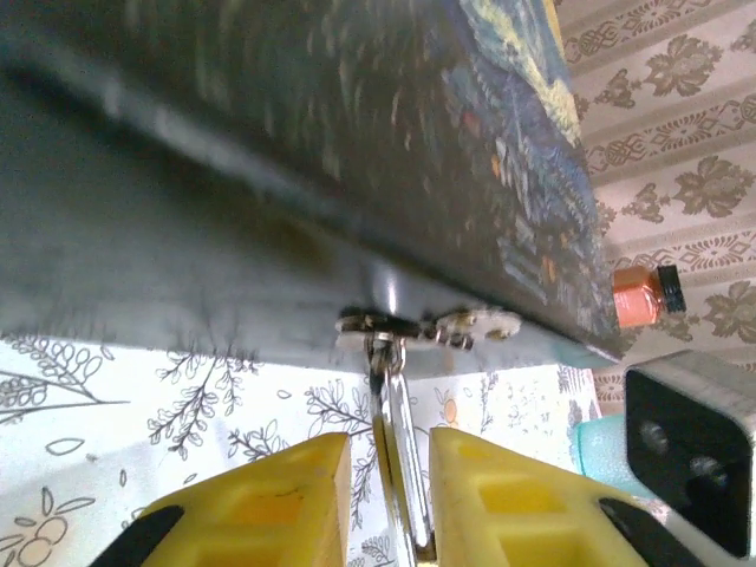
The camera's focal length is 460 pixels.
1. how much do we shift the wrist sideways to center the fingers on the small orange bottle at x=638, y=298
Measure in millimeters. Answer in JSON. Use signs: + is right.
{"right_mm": 211}
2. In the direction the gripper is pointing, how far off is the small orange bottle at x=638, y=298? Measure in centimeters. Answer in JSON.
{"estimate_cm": 26.9}
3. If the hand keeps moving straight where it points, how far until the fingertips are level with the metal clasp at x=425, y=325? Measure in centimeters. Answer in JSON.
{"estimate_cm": 0.7}
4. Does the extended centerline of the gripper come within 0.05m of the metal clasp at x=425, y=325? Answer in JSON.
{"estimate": true}
